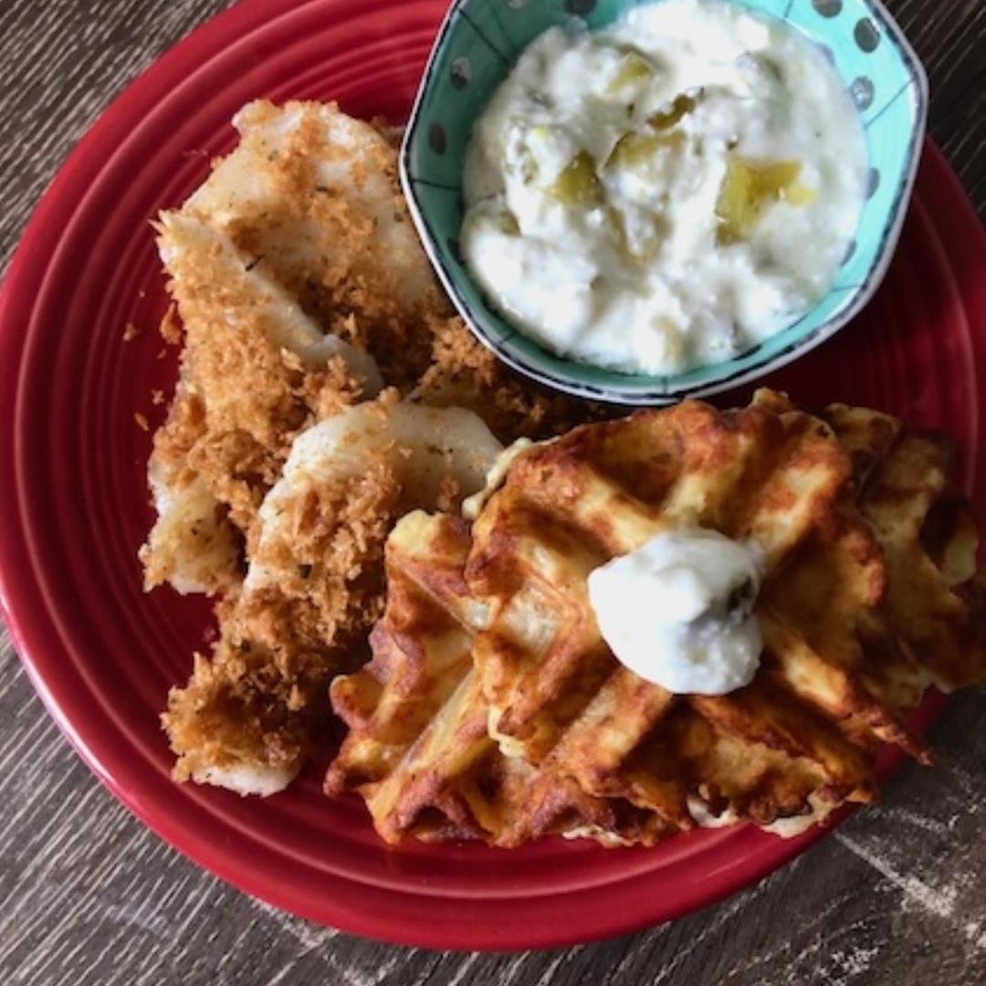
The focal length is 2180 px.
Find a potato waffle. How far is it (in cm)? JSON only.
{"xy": [447, 718], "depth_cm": 52.8}
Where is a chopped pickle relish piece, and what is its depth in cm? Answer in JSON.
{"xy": [754, 194], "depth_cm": 54.4}
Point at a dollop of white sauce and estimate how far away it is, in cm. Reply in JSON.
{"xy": [683, 611], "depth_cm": 45.8}
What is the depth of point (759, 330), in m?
0.55
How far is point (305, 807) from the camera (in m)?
0.58
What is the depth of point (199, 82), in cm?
59.8
